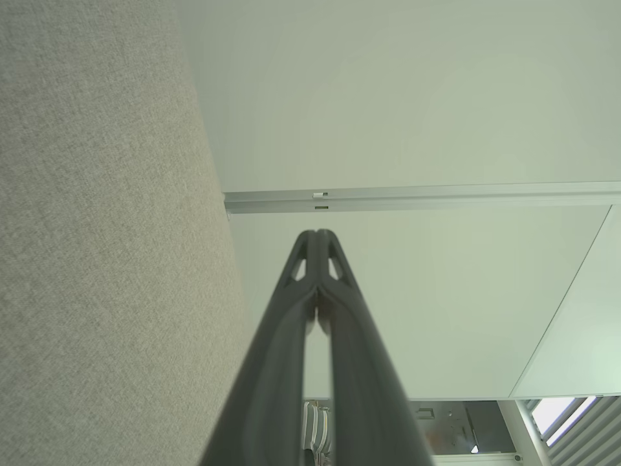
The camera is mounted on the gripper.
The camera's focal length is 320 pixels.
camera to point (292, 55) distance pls 573 mm
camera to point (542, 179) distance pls 655 mm
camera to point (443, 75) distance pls 563 mm
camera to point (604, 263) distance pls 780 mm
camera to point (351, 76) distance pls 578 mm
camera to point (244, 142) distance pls 690 mm
